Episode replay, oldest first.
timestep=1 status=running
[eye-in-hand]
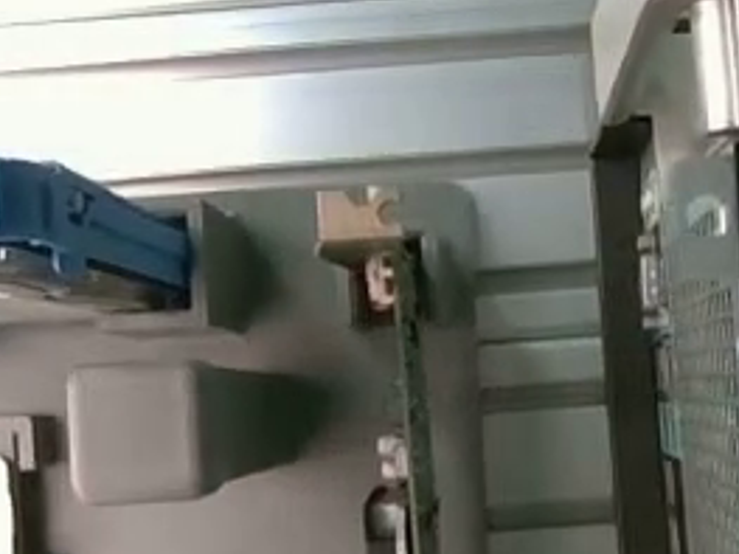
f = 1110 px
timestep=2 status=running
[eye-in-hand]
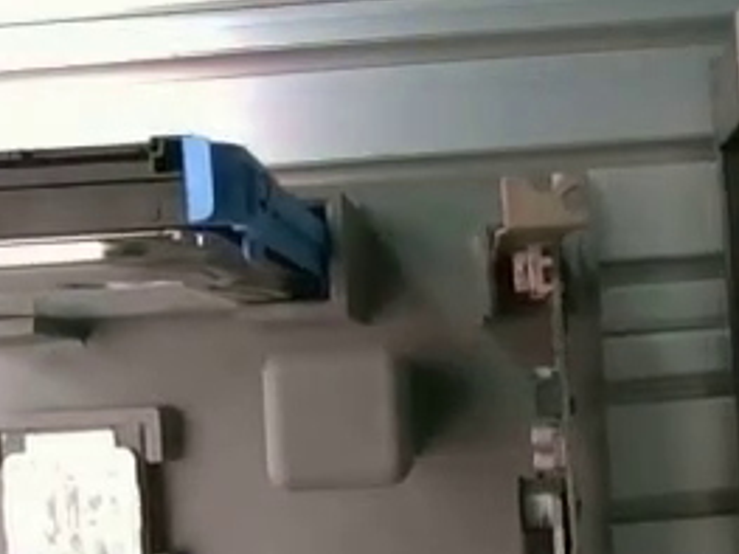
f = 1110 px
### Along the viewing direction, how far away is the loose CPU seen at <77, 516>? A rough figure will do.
0.36 m

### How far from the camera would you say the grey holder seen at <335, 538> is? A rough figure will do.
0.36 m

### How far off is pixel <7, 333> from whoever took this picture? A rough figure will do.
0.35 m

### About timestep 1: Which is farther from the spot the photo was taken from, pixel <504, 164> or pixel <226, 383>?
pixel <504, 164>

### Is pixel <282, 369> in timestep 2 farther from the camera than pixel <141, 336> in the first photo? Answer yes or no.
no

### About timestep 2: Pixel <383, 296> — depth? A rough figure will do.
0.37 m

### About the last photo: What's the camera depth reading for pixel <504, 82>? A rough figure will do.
0.38 m

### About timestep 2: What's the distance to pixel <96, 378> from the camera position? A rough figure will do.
0.38 m

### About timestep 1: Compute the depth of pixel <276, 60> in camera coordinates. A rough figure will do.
0.39 m

